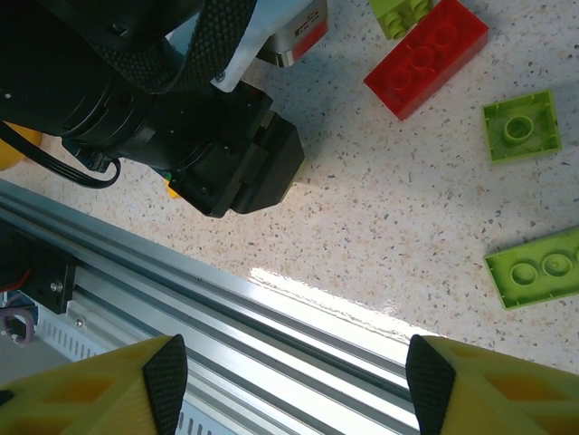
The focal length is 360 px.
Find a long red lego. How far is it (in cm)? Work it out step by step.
Location: (450, 35)
Edges: (406, 36), (448, 78)
Size in the image = sqrt((448 - 406)^2 + (78 - 36)^2) = 59 px
Real size: about 3.5 cm
Depth = focal length * real size / size in the image = 360 * 3.5 / 59 = 21.4 cm
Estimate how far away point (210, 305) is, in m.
0.314
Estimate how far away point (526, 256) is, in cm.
19.3
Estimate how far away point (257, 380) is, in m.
0.289
